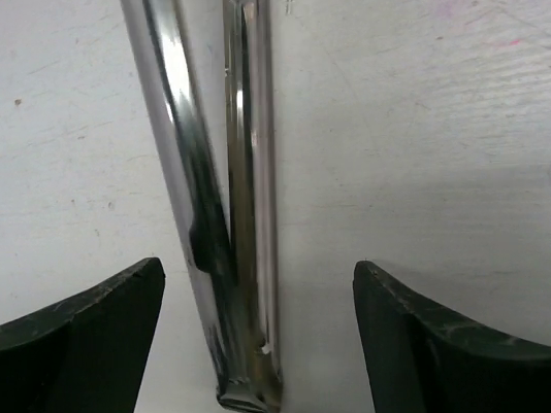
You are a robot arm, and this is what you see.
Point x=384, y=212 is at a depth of 15.5 centimetres.
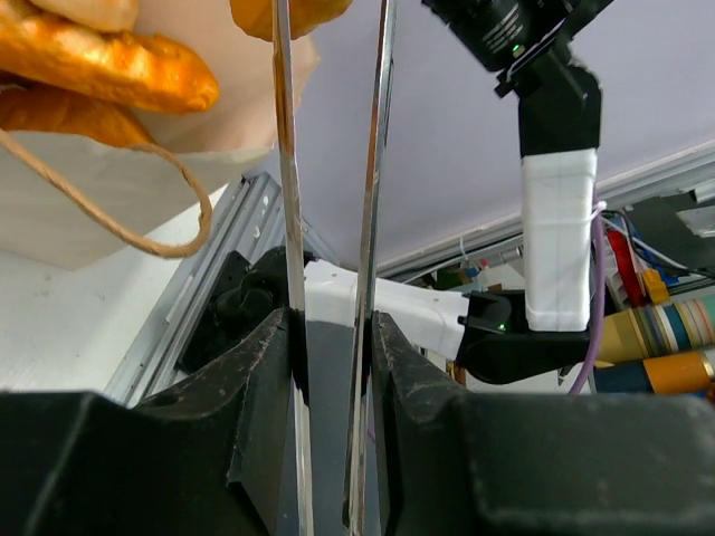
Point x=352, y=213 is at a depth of 81.6 centimetres.
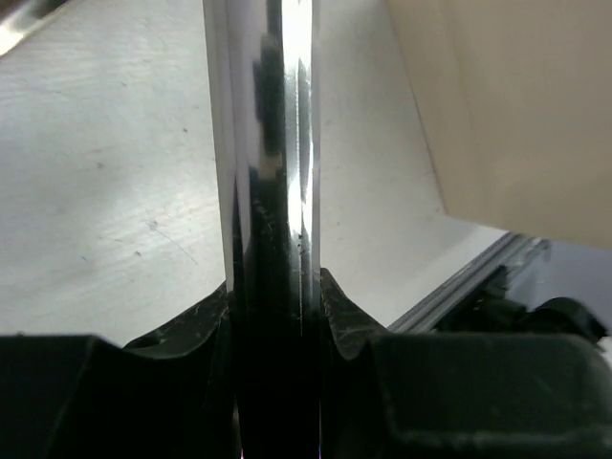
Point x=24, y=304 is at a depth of 19.4 centimetres.
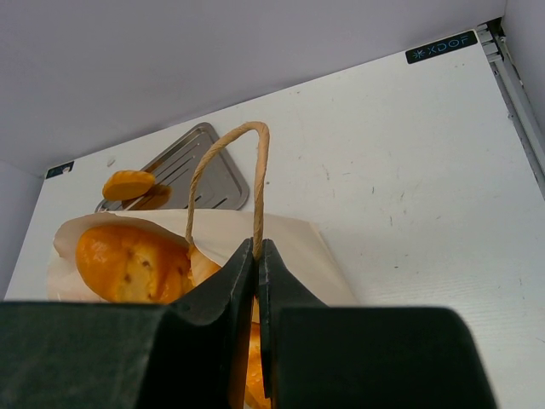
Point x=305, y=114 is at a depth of 64.2 centimetres.
